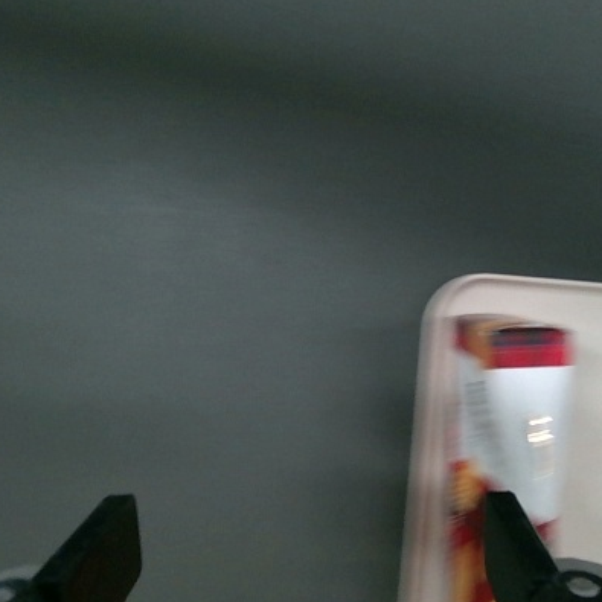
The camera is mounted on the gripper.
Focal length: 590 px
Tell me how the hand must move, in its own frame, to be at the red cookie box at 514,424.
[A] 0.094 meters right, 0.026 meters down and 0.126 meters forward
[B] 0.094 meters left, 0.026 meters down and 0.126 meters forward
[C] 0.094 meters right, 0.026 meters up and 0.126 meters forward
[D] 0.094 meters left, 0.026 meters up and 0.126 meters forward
A
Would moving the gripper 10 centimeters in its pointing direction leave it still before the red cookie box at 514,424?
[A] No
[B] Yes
B
